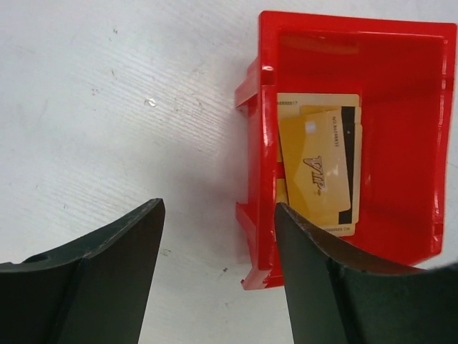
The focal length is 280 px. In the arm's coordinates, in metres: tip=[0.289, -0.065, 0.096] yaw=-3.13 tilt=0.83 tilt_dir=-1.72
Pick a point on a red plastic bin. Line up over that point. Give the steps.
Red plastic bin: at (398, 64)
Where the gripper would land: (205, 189)
Offset right in the picture: about 0.122 m
Offset up in the picture: about 0.089 m
Picture right, in the arm's axes = (cos(yaw), sin(yaw)) = (cos(-3.13), sin(-3.13)) = (-1.000, -0.012)
Picture up, in the arm's axes = (-sin(yaw), cos(yaw)) = (0.012, -1.000)
Move = offset right * picture right + offset up * picture up = 0.122 * (-1.000, -0.012) + 0.089 * (0.012, -1.000) = (-0.121, -0.090) m
Goal = tip + move = (0.289, -0.065) + (-0.121, -0.090) = (0.168, -0.155) m
Length of the move = sqrt((-0.121)^2 + (-0.090)^2) = 0.151 m
Lined up before the move (within 0.02 m)? 0.151 >= 0.02, so no
